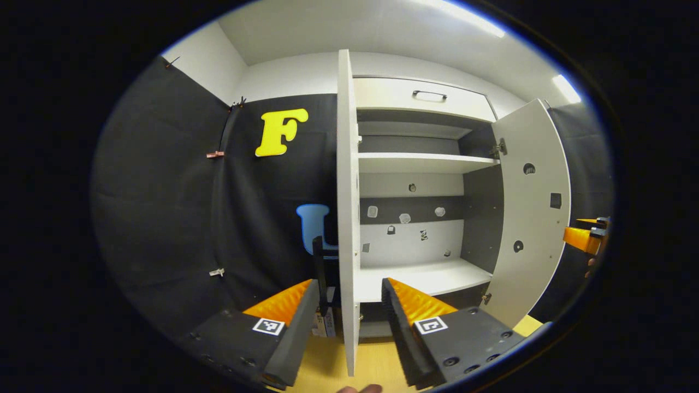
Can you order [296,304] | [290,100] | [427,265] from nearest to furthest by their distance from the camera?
[296,304], [427,265], [290,100]

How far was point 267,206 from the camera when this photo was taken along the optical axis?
0.757 m

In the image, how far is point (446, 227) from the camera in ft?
1.946

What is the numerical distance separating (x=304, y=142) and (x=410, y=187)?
524 millimetres

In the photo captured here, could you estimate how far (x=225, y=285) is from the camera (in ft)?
2.255

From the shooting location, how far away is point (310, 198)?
2.479 feet

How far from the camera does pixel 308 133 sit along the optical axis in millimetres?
763

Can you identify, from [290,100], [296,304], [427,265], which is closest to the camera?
[296,304]

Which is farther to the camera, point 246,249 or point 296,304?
point 246,249

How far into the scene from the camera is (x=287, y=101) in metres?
0.773

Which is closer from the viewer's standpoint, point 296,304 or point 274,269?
point 296,304

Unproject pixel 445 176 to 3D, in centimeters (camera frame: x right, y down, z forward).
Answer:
(37.4, -10.0, 59.4)

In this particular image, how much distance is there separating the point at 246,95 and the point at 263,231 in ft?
3.350

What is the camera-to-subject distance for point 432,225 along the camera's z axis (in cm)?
60.0

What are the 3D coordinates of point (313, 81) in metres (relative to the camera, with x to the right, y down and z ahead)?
(-0.221, -0.838, 0.835)

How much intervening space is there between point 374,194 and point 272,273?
2.195 ft

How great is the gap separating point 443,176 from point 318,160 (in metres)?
0.537

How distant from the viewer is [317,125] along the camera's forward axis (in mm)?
763

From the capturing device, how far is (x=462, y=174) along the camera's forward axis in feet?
1.906

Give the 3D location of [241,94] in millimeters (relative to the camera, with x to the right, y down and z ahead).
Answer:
(-737, -824, 819)

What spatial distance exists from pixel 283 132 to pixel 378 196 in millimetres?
580

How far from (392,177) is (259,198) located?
609 mm
